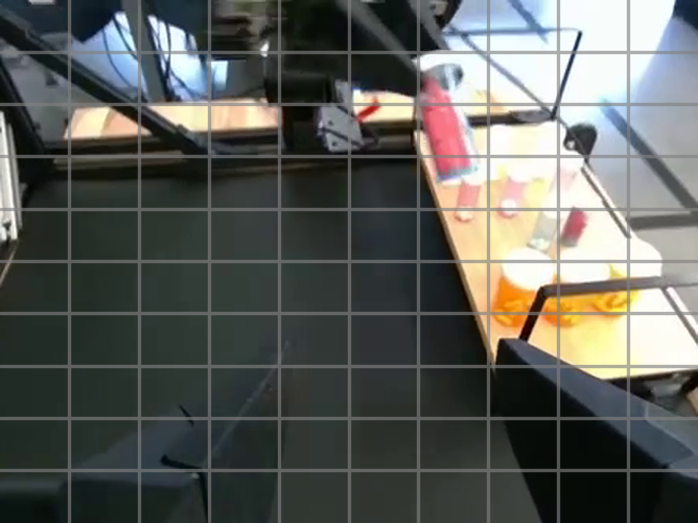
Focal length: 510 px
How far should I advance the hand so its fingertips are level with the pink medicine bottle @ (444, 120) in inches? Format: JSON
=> {"result_in": 6.7}
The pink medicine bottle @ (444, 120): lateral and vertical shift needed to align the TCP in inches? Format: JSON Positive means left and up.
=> {"left_in": -1.3, "up_in": 1.6}
